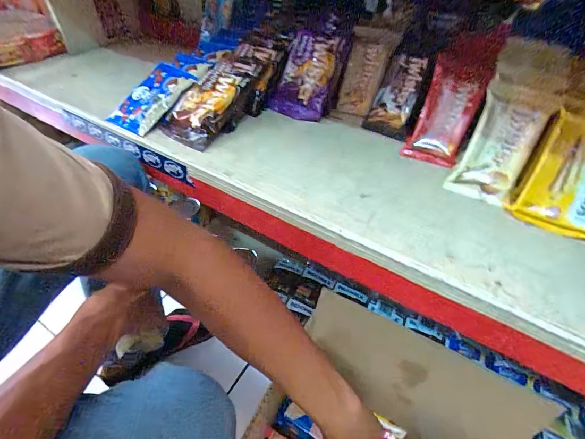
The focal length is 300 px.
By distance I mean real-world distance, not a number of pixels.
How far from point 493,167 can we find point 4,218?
0.464 m

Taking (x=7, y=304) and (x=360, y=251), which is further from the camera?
(x=7, y=304)

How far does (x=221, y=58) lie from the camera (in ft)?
1.787

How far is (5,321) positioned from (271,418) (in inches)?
17.09

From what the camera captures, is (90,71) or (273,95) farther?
(90,71)

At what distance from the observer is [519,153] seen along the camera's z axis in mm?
363

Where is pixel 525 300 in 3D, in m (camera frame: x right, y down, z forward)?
(0.227, 0.079, 0.297)

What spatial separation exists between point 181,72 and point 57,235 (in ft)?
1.433

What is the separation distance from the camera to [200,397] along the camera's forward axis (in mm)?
317

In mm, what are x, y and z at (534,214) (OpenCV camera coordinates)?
(284, -5, 357)

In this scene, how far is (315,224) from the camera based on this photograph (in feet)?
1.137

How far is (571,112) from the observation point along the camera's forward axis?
35.0 centimetres

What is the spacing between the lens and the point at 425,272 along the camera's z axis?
0.989ft

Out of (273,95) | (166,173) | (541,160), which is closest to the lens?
(541,160)

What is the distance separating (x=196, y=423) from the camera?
0.309 metres

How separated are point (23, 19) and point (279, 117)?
780 millimetres

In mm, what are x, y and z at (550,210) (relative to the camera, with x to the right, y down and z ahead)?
(299, -11, 353)

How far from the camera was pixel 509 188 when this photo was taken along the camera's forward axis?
1.232 feet

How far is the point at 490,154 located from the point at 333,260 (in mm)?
231

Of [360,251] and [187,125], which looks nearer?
[360,251]

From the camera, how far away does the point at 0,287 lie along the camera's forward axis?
14.72 inches

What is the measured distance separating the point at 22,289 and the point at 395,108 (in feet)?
1.871

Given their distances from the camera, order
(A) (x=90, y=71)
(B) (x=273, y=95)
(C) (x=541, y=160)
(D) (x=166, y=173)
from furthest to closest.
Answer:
(A) (x=90, y=71) > (B) (x=273, y=95) > (D) (x=166, y=173) > (C) (x=541, y=160)
